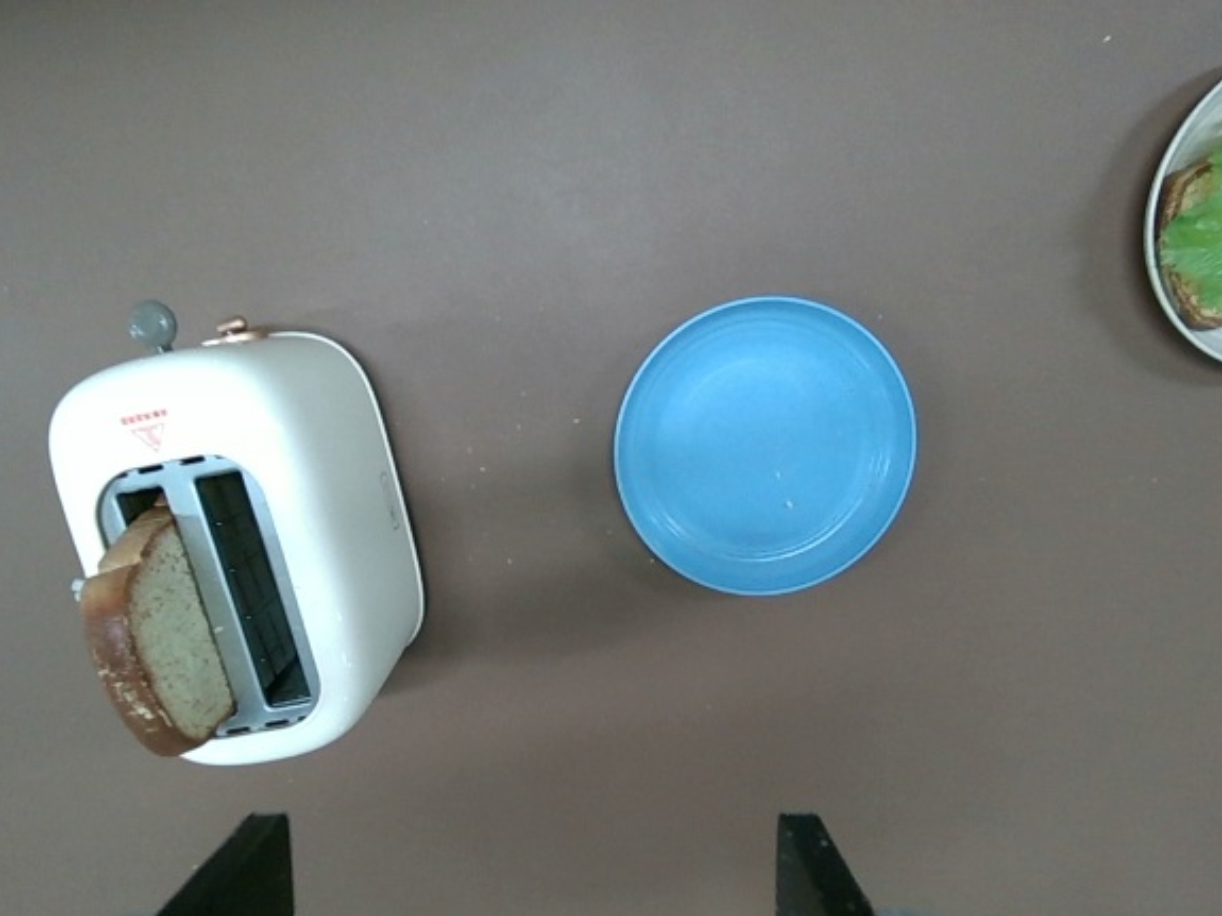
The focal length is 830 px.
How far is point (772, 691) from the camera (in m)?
0.61
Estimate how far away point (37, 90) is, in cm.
50.9
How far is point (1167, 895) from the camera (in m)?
0.65
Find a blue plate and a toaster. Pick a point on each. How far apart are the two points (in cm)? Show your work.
Blue plate: pixel (764, 430), depth ≈ 55.1 cm
Toaster: pixel (253, 430), depth ≈ 40.1 cm
Gap across the image ≈ 28.1 cm
Depth gap = 55.1 - 40.1 = 15.0 cm
Distance = √(gap across the image² + depth gap²) = √(28.1² + 15.0²) = 31.9 cm
